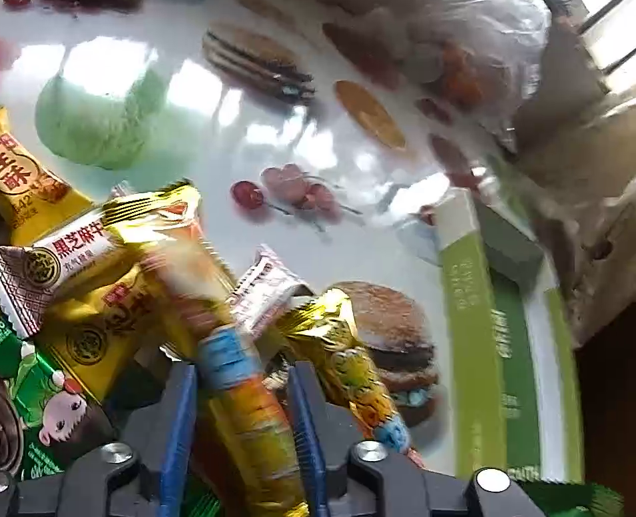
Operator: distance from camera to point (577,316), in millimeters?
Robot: About 661 mm.
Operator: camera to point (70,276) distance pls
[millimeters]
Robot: About 118 mm.
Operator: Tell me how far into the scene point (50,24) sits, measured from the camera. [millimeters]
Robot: About 179 mm.
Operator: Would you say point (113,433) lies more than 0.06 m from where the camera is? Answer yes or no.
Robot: Yes.
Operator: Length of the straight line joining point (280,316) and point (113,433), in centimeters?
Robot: About 9.0 cm.
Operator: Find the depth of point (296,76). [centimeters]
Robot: About 29.3 cm.
